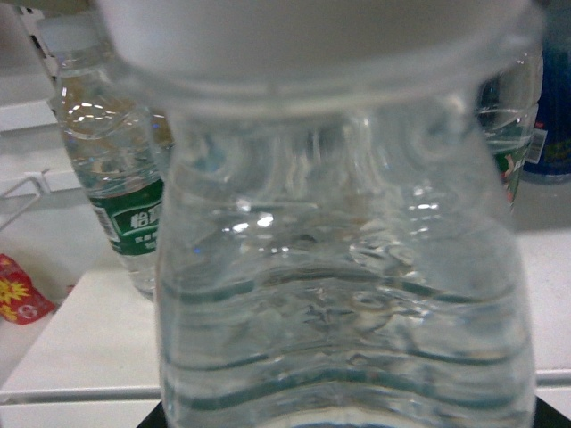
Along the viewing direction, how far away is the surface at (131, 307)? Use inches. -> approximately 13.2 inches
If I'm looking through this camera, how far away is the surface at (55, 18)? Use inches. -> approximately 7.1 inches
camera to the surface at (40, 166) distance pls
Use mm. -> approximately 533 millimetres
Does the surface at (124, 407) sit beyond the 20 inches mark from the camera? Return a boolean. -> false
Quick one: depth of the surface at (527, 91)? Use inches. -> approximately 8.5 inches
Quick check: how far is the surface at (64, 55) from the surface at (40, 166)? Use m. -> approximately 0.401 metres
